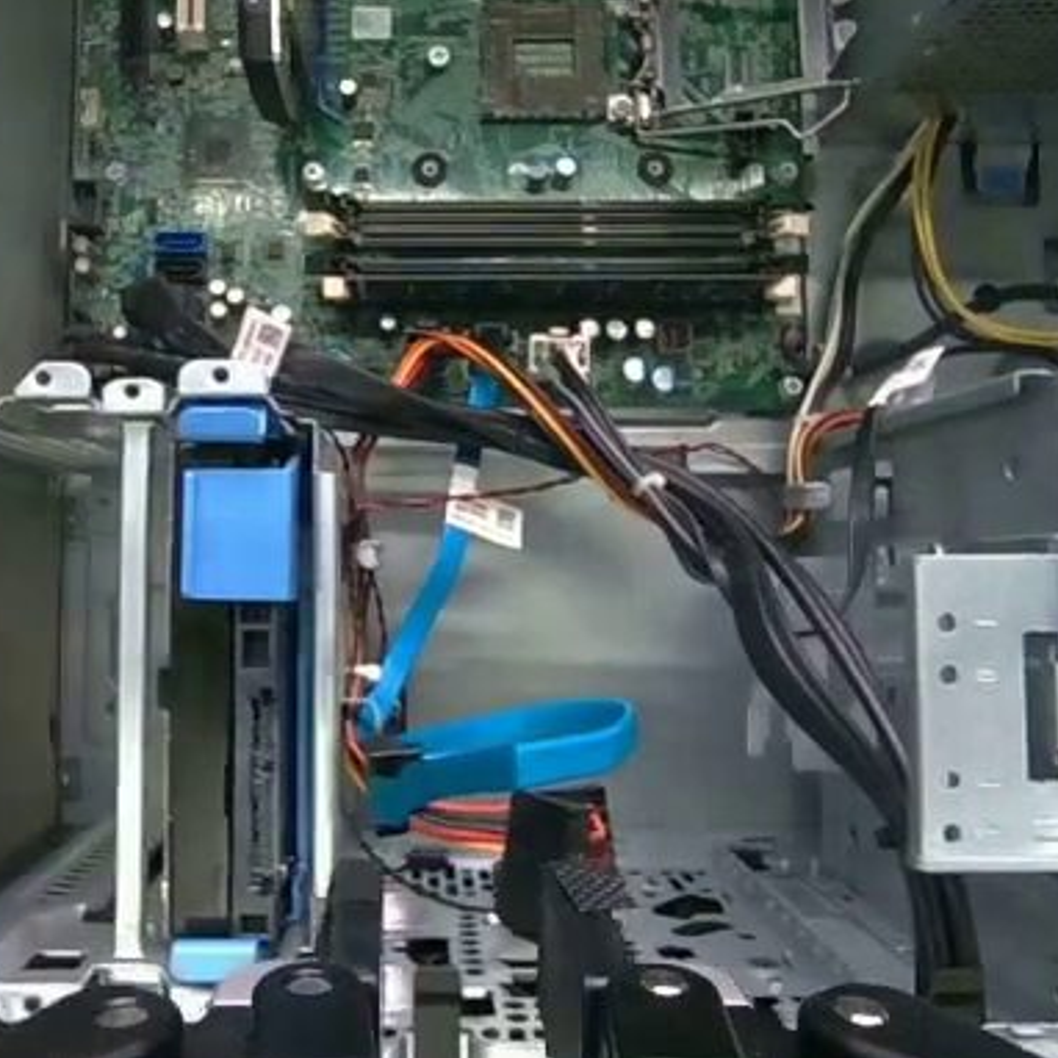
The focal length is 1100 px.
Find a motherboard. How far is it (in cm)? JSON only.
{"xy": [472, 73], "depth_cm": 37.2}
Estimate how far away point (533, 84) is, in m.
0.369
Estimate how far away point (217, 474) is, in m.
0.223
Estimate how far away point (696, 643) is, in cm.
37.6
